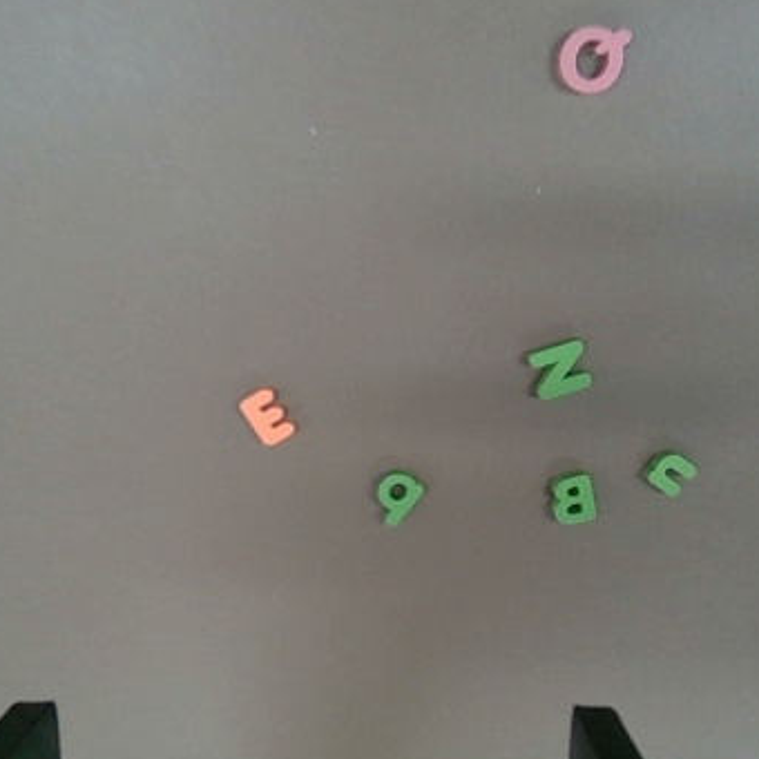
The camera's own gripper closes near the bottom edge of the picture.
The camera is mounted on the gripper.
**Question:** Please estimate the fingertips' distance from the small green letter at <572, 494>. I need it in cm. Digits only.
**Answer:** 39.3

